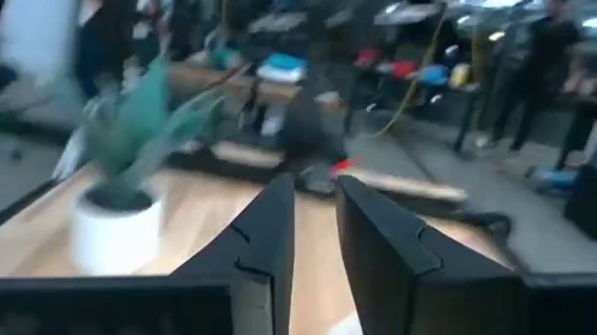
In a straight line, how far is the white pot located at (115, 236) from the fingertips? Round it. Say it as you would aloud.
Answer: thirty-nine centimetres
